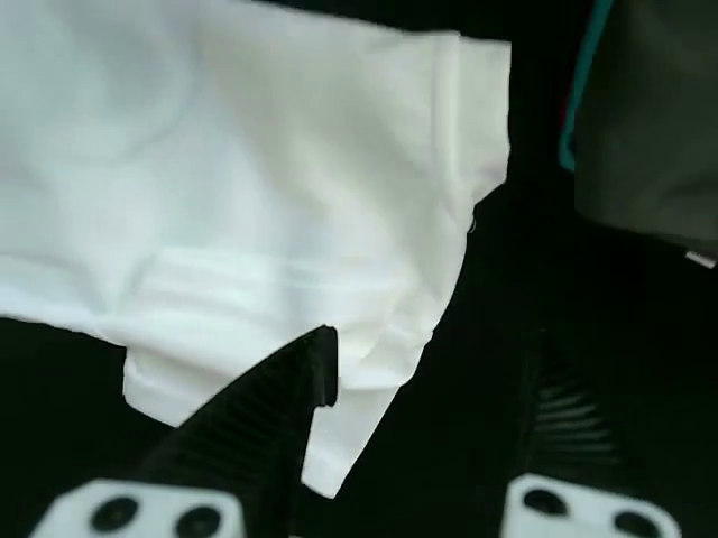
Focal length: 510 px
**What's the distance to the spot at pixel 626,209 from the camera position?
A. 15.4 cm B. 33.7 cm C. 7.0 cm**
A. 15.4 cm

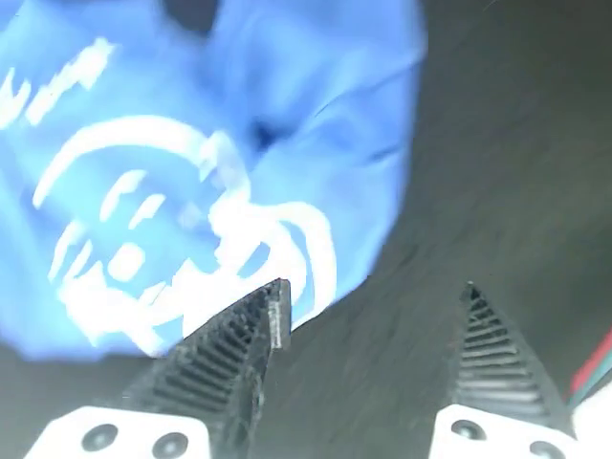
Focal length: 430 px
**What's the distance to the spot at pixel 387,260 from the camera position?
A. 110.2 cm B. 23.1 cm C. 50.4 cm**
B. 23.1 cm

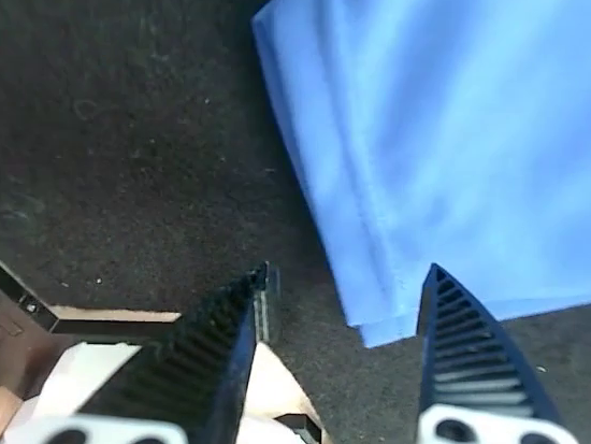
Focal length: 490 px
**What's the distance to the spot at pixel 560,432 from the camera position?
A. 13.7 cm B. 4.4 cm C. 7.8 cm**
C. 7.8 cm

